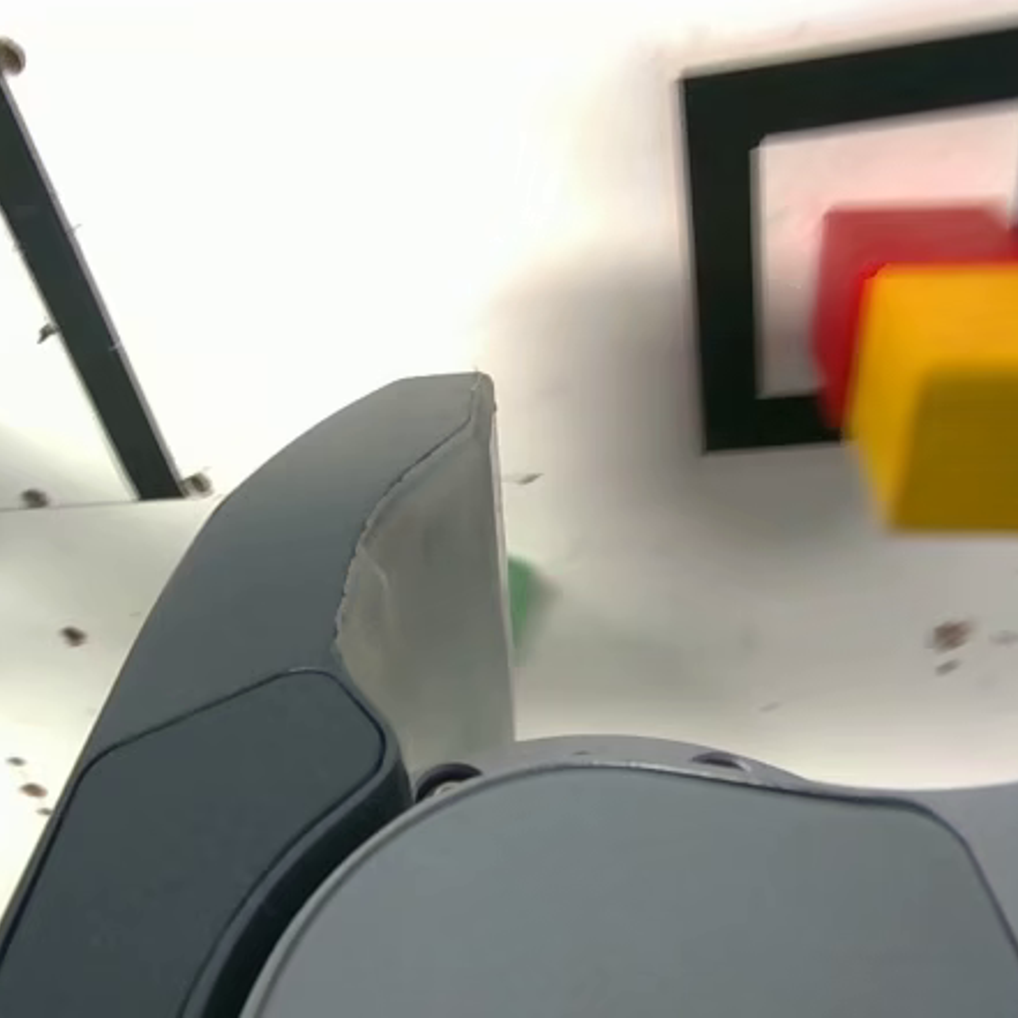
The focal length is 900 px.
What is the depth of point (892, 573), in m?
0.280
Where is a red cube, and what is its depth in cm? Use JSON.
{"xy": [866, 238], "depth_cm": 20.2}
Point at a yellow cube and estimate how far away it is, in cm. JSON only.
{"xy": [1005, 388], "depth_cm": 15.6}
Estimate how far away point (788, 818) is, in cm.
5.6
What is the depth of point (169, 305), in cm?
26.5
